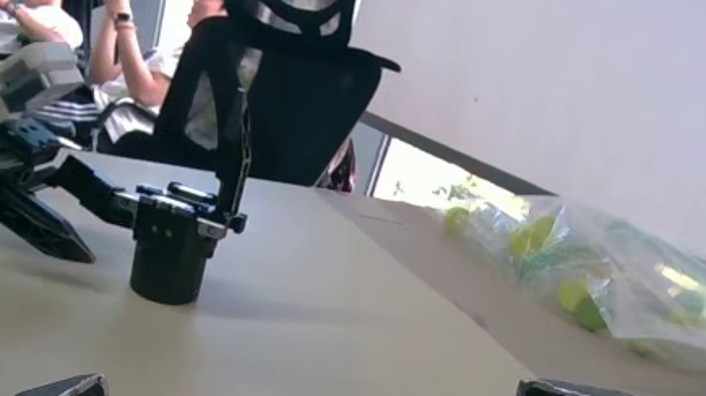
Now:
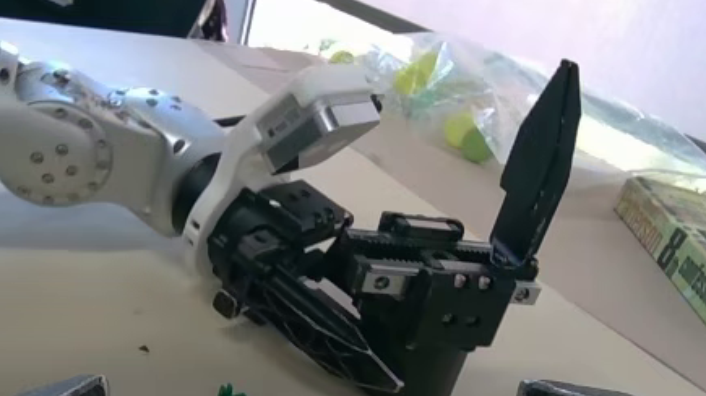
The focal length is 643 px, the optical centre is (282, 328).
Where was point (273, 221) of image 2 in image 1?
moved
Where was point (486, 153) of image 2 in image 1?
[600, 323]
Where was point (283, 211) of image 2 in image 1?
moved
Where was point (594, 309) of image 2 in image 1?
out of view
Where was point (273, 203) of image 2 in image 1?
moved
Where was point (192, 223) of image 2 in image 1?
moved
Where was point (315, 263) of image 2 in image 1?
moved
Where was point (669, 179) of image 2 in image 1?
out of view
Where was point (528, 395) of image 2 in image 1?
on the gripper
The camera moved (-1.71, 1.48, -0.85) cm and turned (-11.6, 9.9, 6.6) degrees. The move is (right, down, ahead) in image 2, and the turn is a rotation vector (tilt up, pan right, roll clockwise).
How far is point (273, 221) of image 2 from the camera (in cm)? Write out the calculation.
Same point in image 1: it moved, so can't triangulate
Depth ≈ 26.9 cm
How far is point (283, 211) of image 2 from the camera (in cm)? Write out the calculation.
Same point in image 1: it moved, so can't triangulate
Depth ≈ 27.0 cm
